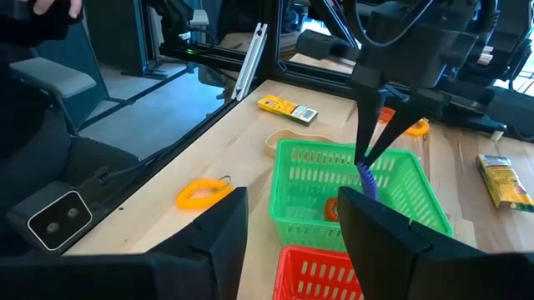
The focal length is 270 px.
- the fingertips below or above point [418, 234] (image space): above
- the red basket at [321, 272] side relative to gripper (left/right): right
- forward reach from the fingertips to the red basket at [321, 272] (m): 0.06
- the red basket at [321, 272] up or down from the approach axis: down
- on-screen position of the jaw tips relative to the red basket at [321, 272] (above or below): above
